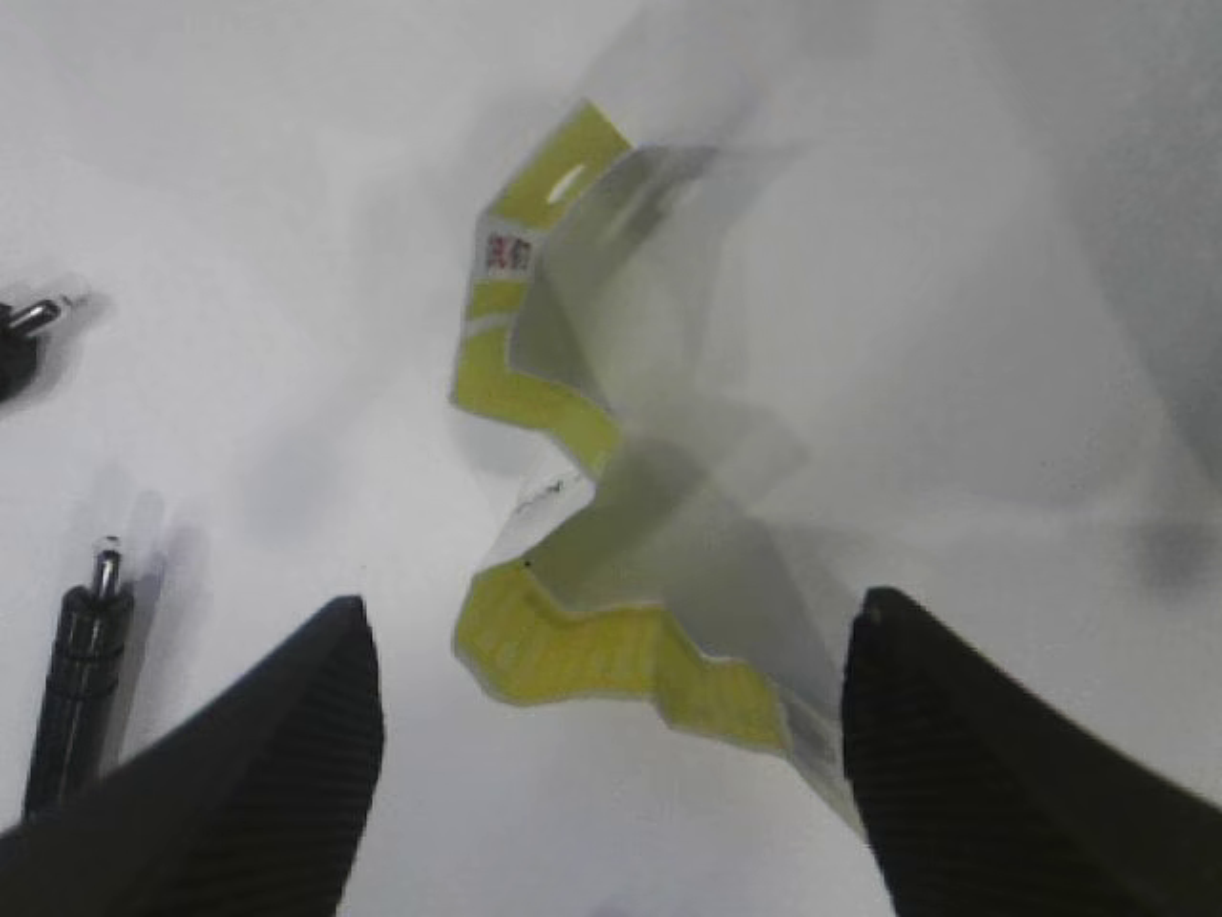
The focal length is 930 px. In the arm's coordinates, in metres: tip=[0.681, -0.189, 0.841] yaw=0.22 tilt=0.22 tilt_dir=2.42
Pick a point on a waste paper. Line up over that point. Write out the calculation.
Waste paper: at (611, 518)
Where the gripper would land: (633, 507)
Gap right in the image ≈ -0.004 m
Gap up in the image ≈ -0.002 m
Image right, in the arm's axes = (cos(yaw), sin(yaw)) = (cos(0.22), sin(0.22)) = (0.976, 0.218)
Image up, in the arm's axes = (-sin(yaw), cos(yaw)) = (-0.218, 0.976)
Move = gap right · image right + gap up · image up = -0.004 · (0.976, 0.218) + (-0.002) · (-0.218, 0.976) = (-0.003, -0.003) m
Target = tip + move = (0.681, -0.189) + (-0.003, -0.003) = (0.678, -0.192) m
Distance to move = √((-0.003)² + (-0.003)²) = 0.004 m
Lined up before the move (within 0.02 m)? 0.004 < 0.02, so yes
